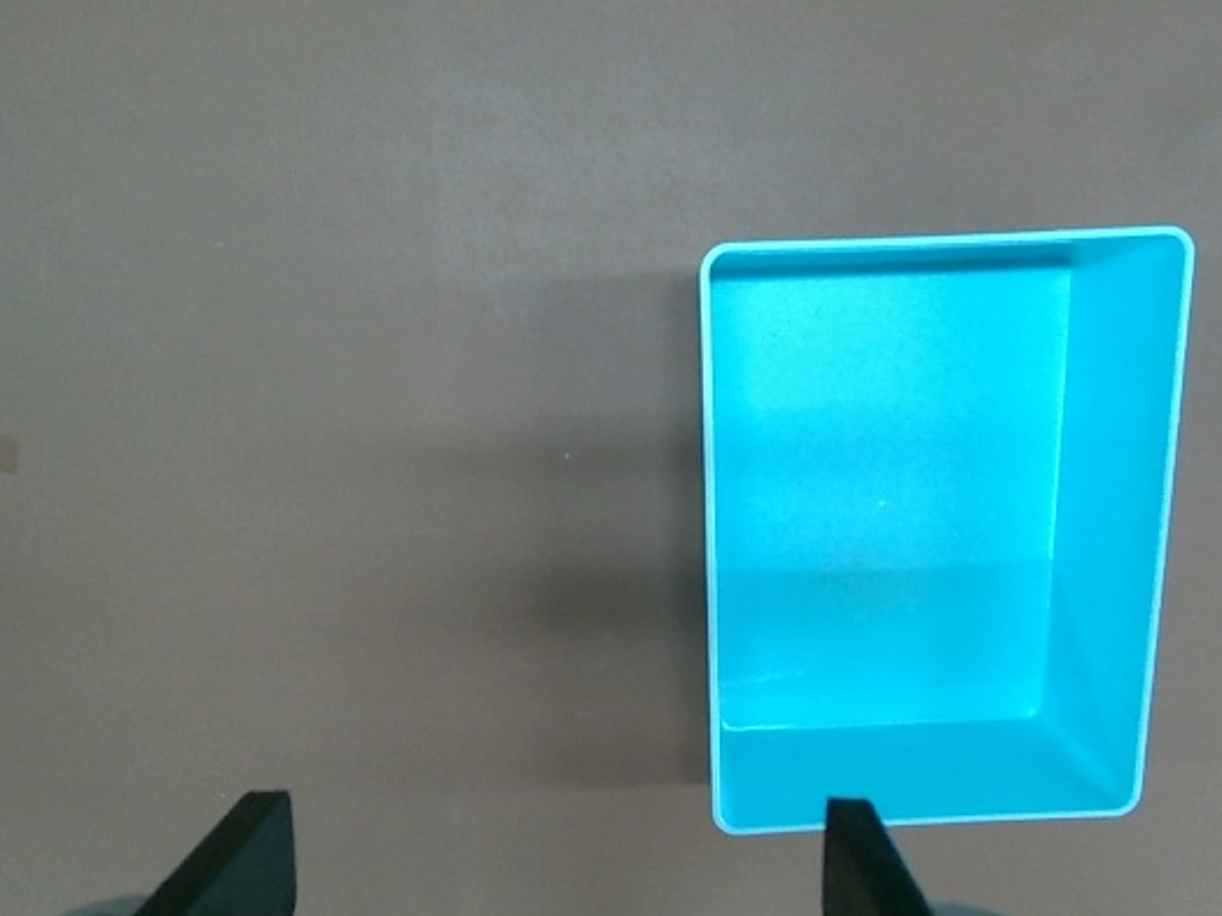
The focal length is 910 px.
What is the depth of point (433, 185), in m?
0.521
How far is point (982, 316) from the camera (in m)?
0.541
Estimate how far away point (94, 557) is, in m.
0.568
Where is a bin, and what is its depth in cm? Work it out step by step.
Position in the image: (1125, 536)
Opposite edges: (707, 536), (1168, 525)
Span in the image = √((1168 - 707)² + (536 - 525)²) = 461 px
Actual span ≈ 25.3 cm
Depth = focal length × actual span / span in the image = 910 × 25.3 / 461 = 49.9 cm
